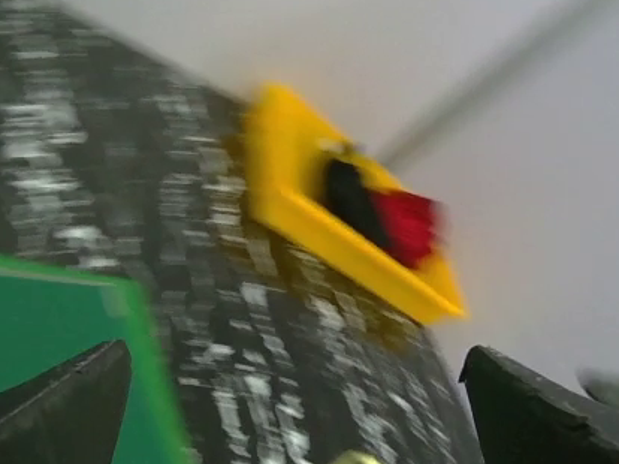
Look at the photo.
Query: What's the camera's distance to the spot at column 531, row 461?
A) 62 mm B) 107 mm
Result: B
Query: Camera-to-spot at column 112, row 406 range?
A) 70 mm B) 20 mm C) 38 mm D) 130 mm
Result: D
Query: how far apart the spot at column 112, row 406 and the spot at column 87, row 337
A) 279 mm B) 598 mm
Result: A
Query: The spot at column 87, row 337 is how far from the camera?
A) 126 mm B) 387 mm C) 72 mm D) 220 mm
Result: B
